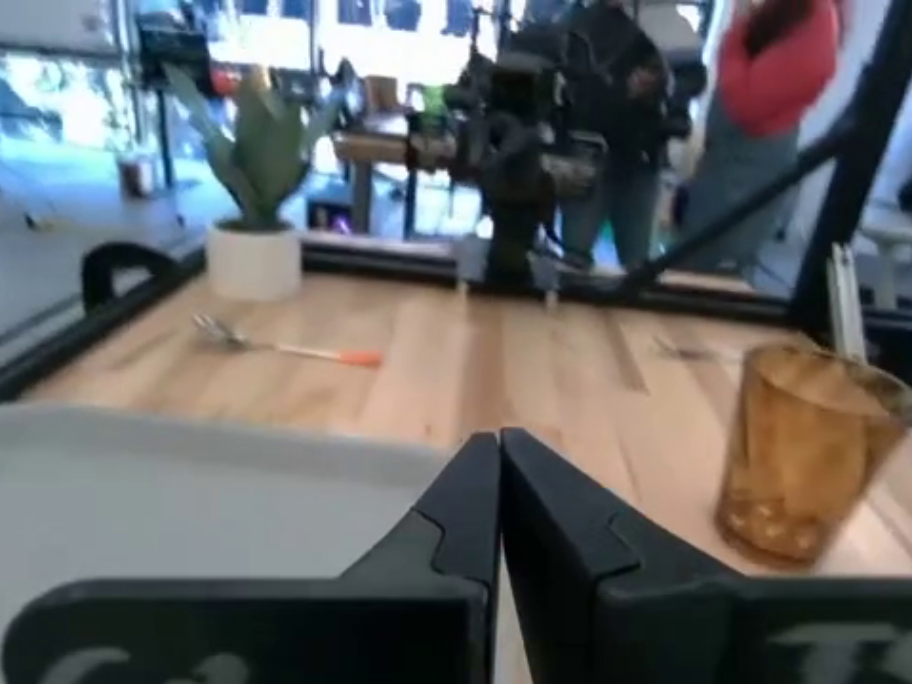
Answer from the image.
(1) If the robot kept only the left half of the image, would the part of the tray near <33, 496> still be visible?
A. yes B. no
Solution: A
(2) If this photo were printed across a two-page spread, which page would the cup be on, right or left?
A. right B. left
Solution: A
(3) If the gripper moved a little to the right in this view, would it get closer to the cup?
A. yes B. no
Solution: A
